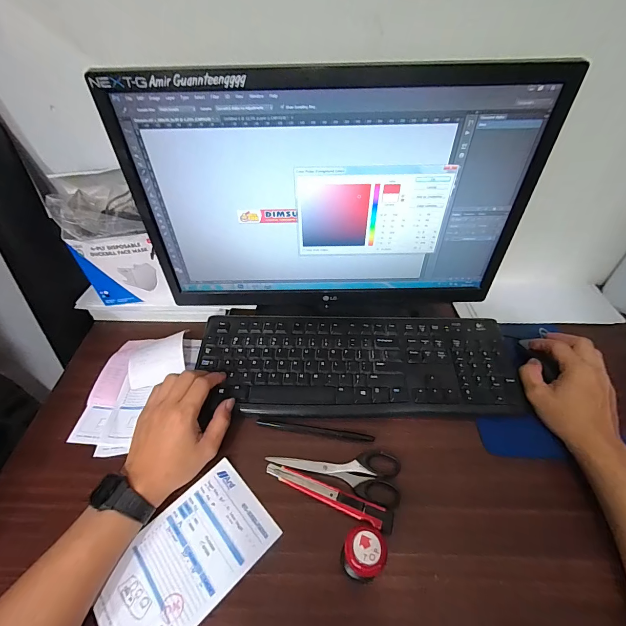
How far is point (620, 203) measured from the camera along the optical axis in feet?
1.609

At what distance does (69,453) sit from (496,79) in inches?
23.67

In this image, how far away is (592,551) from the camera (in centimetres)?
32.6

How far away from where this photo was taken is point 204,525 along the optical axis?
1.136 ft

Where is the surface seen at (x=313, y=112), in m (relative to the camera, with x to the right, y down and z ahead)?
(0.001, -0.188, 0.305)

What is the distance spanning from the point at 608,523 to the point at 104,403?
0.600 metres

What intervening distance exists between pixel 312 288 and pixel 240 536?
0.302 m

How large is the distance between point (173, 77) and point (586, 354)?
0.540 m

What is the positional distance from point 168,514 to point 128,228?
0.344 m

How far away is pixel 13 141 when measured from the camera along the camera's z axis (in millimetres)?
419

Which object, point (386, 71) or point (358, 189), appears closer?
point (386, 71)

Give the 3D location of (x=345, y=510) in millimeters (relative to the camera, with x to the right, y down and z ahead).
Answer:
(34, 210, 346)

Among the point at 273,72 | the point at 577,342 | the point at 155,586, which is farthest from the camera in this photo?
the point at 577,342

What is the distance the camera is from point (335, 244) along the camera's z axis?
0.403 metres

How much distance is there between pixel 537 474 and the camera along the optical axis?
0.375 meters

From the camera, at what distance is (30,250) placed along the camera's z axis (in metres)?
0.474

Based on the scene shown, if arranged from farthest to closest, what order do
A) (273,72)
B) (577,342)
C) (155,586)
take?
(577,342) → (155,586) → (273,72)

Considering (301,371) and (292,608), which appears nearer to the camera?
(292,608)

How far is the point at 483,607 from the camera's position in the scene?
301 millimetres

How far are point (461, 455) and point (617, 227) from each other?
0.447 meters

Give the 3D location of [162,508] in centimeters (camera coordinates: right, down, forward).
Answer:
(-16.1, 21.0, 34.9)

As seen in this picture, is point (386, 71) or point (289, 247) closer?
point (386, 71)

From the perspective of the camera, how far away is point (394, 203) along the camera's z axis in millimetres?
366
